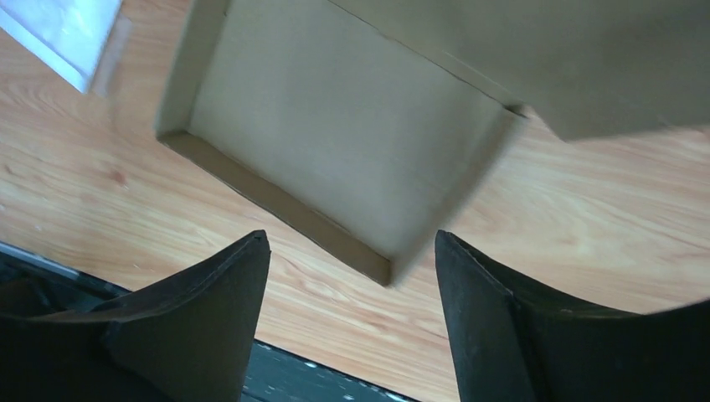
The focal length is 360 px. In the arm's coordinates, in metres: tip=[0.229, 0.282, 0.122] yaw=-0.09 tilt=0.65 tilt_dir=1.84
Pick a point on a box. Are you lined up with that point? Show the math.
Box: at (331, 125)
Going straight down, the gripper lands at: (385, 184)
Offset right in the picture ≈ -0.037 m
Offset up in the picture ≈ 0.041 m
Picture right, in the arm's axes = (cos(yaw), sin(yaw)) = (cos(-0.09), sin(-0.09)) = (0.996, -0.090)
Picture up, in the arm's axes = (-sin(yaw), cos(yaw)) = (0.090, 0.996)
Move = offset right × picture right + offset up × picture up = -0.037 × (0.996, -0.090) + 0.041 × (0.090, 0.996) = (-0.033, 0.044) m
Target = tip + move = (0.229, 0.282) + (-0.033, 0.044) = (0.196, 0.326) m
Distance to move = √((-0.033)² + 0.044²) = 0.055 m
Lined up (within 0.02 m)? 0.055 ≥ 0.02, so no
